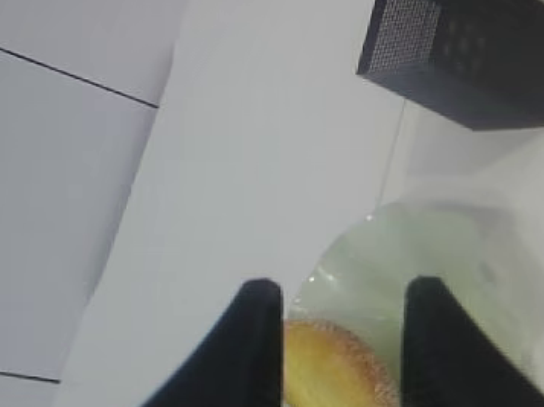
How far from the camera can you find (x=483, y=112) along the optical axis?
1.523 feet

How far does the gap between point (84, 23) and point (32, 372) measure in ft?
1.578

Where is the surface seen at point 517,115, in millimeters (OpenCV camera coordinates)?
(153, -55, 456)

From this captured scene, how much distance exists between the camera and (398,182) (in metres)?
0.577

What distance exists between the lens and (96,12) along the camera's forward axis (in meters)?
1.066

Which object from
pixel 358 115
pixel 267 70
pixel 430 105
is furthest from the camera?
pixel 267 70

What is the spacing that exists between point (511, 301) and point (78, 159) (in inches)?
30.64

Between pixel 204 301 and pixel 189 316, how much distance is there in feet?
0.104

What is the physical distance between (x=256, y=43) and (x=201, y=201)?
0.646 feet

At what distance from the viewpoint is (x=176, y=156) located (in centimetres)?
98.8

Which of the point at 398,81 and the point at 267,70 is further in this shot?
the point at 267,70

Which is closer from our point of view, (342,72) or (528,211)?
(528,211)

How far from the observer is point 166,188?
0.986 m

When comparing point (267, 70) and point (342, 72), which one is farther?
point (267, 70)

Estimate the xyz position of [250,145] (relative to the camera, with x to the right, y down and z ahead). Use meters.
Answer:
(-0.023, -0.063, 0.813)

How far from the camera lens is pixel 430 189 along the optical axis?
21.31 inches

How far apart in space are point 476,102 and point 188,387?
0.396 m

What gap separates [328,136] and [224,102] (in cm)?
25.4

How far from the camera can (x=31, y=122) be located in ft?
3.400

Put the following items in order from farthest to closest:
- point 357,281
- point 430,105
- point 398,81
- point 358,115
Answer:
point 358,115
point 357,281
point 430,105
point 398,81

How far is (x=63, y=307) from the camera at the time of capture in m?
1.081

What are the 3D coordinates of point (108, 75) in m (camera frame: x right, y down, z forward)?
(-0.232, -0.184, 1.080)

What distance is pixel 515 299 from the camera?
1.473 feet
